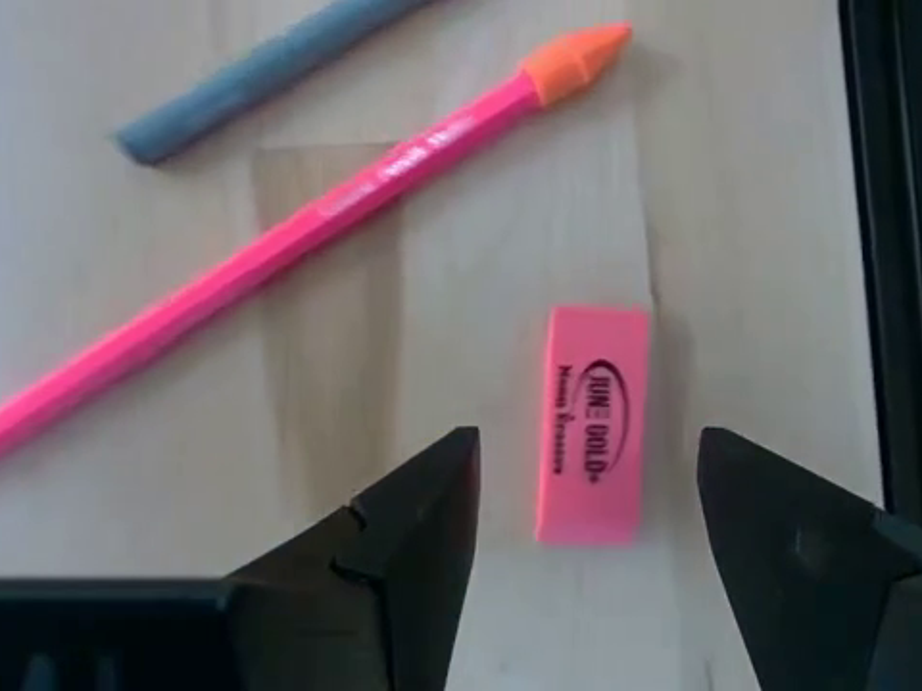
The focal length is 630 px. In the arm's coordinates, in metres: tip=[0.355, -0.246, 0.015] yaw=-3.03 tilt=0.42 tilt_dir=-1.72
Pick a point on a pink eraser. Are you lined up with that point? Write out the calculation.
Pink eraser: at (594, 423)
Spot straight below the gripper: (580, 447)
Gap right in the image ≈ 0.004 m
Gap up in the image ≈ 0.005 m
Image right, in the arm's axes = (cos(yaw), sin(yaw)) = (cos(-3.03), sin(-3.03)) = (-0.994, -0.111)
Image up, in the arm's axes = (-sin(yaw), cos(yaw)) = (0.111, -0.994)
Move = gap right × image right + gap up × image up = 0.004 × (-0.994, -0.111) + 0.005 × (0.111, -0.994) = (-0.003, -0.005) m
New position = tip + move = (0.355, -0.246) + (-0.003, -0.005) = (0.352, -0.251) m
Distance to move = √((-0.003)² + (-0.005)²) = 0.006 m
Lined up (within 0.02 m)? 0.006 < 0.02, so yes
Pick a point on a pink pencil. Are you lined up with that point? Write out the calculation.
Pink pencil: at (254, 250)
Spot straight below the gripper: (580, 447)
Gap right in the image ≈ -0.066 m
Gap up in the image ≈ 0.040 m
Image right, in the arm's axes = (cos(yaw), sin(yaw)) = (cos(-3.03), sin(-3.03)) = (-0.994, -0.111)
Image up, in the arm's axes = (-sin(yaw), cos(yaw)) = (0.111, -0.994)
Move = gap right × image right + gap up × image up = -0.066 × (-0.994, -0.111) + 0.040 × (0.111, -0.994) = (0.070, -0.032) m
New position = tip + move = (0.355, -0.246) + (0.070, -0.032) = (0.425, -0.278) m
Distance to move = √(0.070² + (-0.032)²) = 0.077 m
Lined up (within 0.02 m)? 0.077 ≥ 0.02, so no
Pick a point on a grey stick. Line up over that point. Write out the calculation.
Grey stick: at (254, 77)
Spot straight below the gripper: (580, 447)
Gap right in the image ≈ -0.067 m
Gap up in the image ≈ 0.076 m
Image right, in the arm's axes = (cos(yaw), sin(yaw)) = (cos(-3.03), sin(-3.03)) = (-0.994, -0.111)
Image up, in the arm's axes = (-sin(yaw), cos(yaw)) = (0.111, -0.994)
Move = gap right × image right + gap up × image up = -0.067 × (-0.994, -0.111) + 0.076 × (0.111, -0.994) = (0.075, -0.068) m
New position = tip + move = (0.355, -0.246) + (0.075, -0.068) = (0.430, -0.314) m
Distance to move = √(0.075² + (-0.068)²) = 0.101 m
Lined up before moving (within 0.02 m)? 0.101 ≥ 0.02, so no
